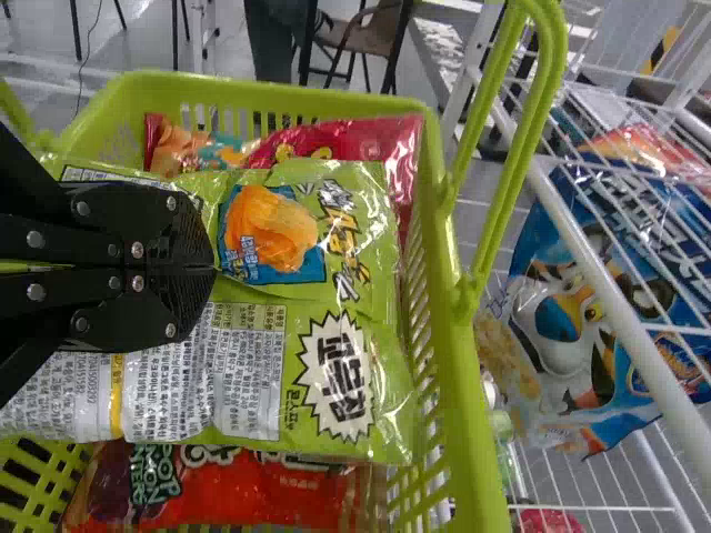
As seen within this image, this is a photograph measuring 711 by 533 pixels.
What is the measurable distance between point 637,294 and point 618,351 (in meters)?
0.052

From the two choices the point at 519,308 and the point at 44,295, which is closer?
the point at 44,295

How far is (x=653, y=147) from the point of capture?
44.4 cm

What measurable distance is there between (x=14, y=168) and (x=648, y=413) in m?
0.450

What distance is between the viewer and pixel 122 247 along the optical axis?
121 mm

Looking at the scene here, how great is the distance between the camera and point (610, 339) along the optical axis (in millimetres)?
387

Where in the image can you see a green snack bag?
(343,279)

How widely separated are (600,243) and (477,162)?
2134 millimetres

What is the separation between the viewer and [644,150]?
439mm

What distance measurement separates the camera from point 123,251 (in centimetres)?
12.1

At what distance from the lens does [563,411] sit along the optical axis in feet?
1.350

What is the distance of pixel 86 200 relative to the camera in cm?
10.9

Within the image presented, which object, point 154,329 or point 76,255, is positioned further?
point 154,329

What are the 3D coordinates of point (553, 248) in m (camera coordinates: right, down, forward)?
(0.201, -0.016, 0.454)

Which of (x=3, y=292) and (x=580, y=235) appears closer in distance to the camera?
(x=3, y=292)

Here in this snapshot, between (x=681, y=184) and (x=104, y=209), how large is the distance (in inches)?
18.17

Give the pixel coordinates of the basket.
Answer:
[472,389]

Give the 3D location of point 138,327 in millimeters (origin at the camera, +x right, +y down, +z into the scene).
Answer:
(-65, 19, 127)

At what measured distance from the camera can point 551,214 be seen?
27.7 cm
